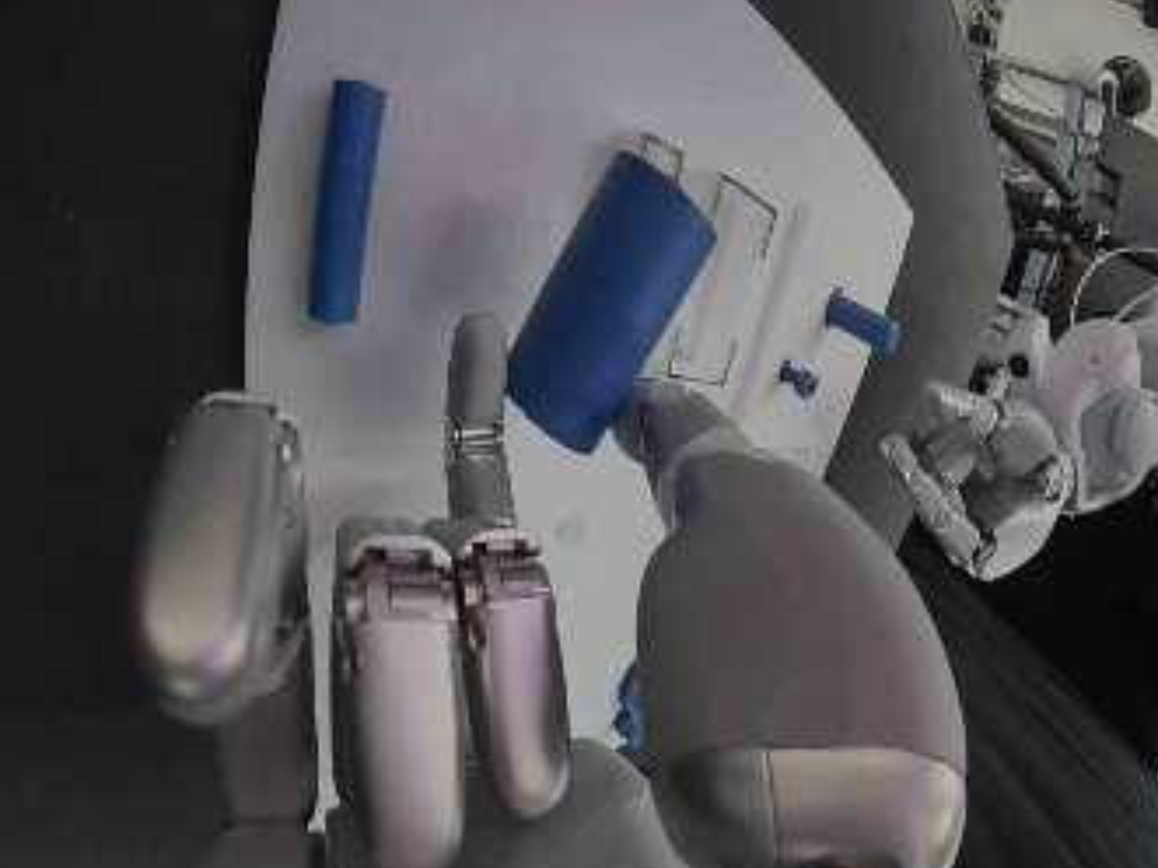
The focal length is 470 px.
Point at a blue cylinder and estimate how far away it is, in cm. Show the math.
Position in the image: (358, 106)
Endpoints: (329, 319), (359, 83)
Span in pixels = √((359 − 329)² + (319 − 83)²) = 238 px
Physical span ≈ 4.9 cm
Distance from the camera = focal length × physical span ÷ span in pixels = 470 × 4.9 ÷ 238 = 9.7 cm
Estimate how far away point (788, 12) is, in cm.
15.9
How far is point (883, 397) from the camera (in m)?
0.374
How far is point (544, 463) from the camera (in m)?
0.189
